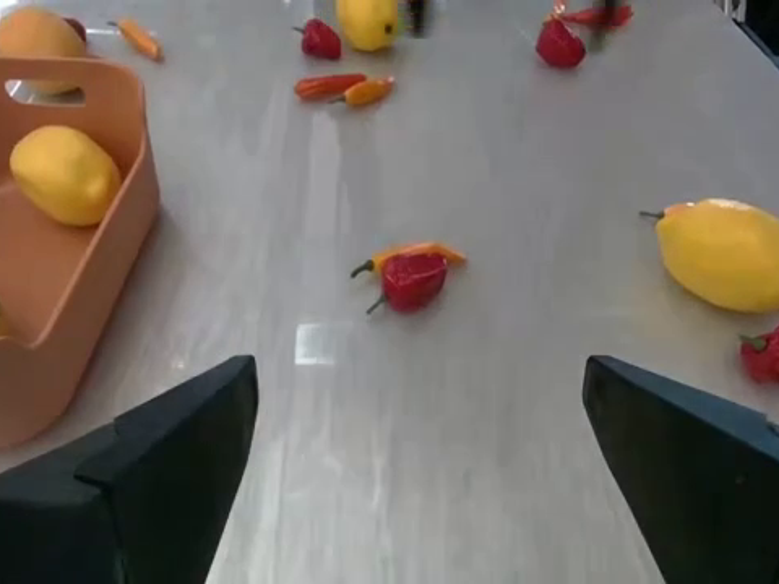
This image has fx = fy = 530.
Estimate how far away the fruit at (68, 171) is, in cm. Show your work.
Physical span ≈ 4.8 cm
Opposite edges: (36, 204), (96, 144)
Apparent span = √((96 - 36)² + (204 - 144)²) = 85 px
Depth = focal length × physical span / apparent span = 530 × 4.8 / 85 = 29.9 cm
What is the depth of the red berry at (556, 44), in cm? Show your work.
Physical span ≈ 3.9 cm
Opposite edges: (542, 30), (576, 64)
Apparent span = √((576 - 542)² + (64 - 30)²) = 48 px
Depth = focal length × physical span / apparent span = 530 × 3.9 / 48 = 43.1 cm
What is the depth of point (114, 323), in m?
0.276
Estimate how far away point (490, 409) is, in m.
0.245
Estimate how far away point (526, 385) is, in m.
0.252
